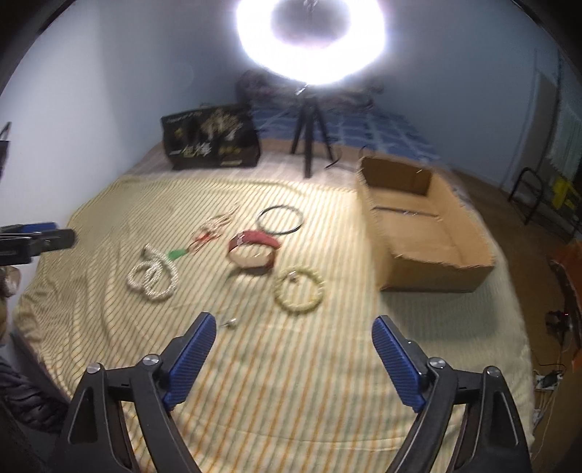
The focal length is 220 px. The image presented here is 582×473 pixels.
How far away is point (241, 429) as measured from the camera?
0.152m

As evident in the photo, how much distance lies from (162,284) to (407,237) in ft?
1.175

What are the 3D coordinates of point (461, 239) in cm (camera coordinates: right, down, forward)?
(26.9, -2.2, 28.3)

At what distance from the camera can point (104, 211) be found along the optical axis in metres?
0.371

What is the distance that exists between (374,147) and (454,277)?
0.567 metres

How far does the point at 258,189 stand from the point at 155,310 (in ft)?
0.894

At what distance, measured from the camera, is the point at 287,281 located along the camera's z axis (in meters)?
0.265

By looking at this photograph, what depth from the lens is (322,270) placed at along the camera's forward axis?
0.274m

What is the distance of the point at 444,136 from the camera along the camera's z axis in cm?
126.9

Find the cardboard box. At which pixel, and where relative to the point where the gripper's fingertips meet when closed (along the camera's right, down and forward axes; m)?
(436, 233), offset (0.243, -0.071, 0.193)

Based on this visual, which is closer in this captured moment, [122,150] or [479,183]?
[122,150]

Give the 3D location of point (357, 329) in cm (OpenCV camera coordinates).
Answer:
(6.9, 8.1, 22.2)

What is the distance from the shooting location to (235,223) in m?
0.336

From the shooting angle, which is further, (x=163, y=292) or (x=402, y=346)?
(x=163, y=292)

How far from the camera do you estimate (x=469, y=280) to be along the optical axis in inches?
8.53

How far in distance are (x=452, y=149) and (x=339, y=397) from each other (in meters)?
1.949

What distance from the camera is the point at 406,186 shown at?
0.401 m

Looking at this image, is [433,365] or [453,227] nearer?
[433,365]
